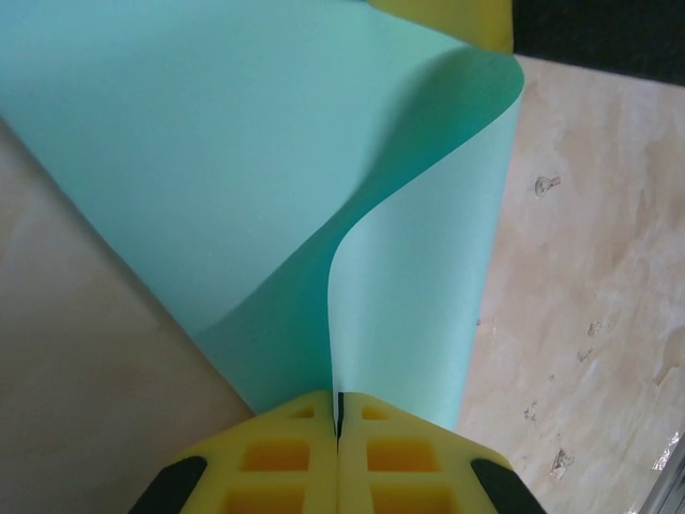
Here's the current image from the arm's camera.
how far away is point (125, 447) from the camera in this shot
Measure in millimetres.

72mm

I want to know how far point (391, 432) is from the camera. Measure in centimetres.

7.2cm

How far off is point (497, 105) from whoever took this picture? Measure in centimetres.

11.1cm

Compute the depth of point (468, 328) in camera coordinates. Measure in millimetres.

118mm

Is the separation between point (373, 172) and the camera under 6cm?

no

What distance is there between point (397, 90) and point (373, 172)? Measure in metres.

0.019m

